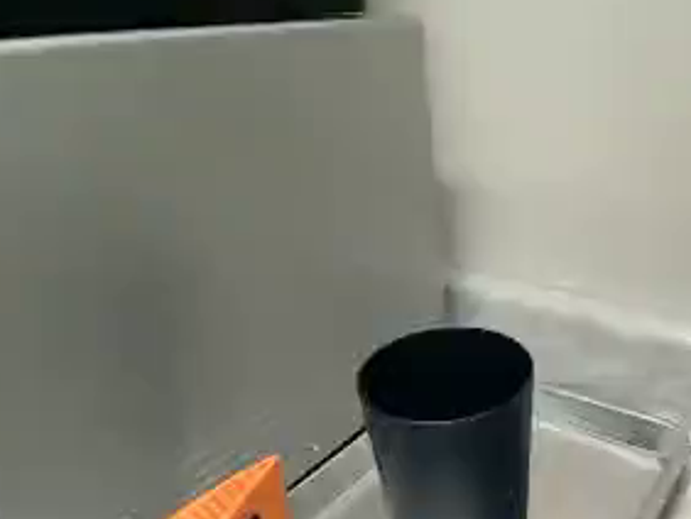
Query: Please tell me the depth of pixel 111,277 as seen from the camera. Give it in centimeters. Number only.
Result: 32.0
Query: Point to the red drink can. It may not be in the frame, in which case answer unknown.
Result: unknown
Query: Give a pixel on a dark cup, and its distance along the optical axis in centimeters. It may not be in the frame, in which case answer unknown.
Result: 454,483, 26.0 cm
